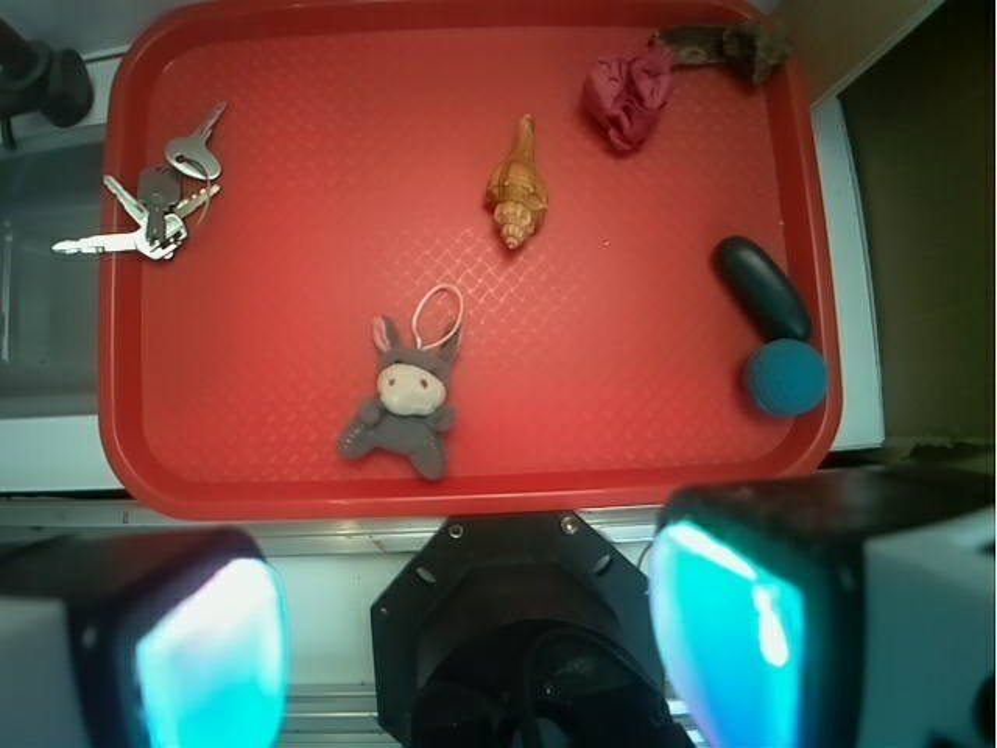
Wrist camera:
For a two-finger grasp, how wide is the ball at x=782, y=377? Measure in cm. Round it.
Around 4 cm across.
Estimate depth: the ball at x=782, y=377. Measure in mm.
259 mm.
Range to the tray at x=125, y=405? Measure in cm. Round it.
27 cm from the camera.
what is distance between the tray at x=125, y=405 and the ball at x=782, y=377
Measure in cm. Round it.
Just about 35 cm.
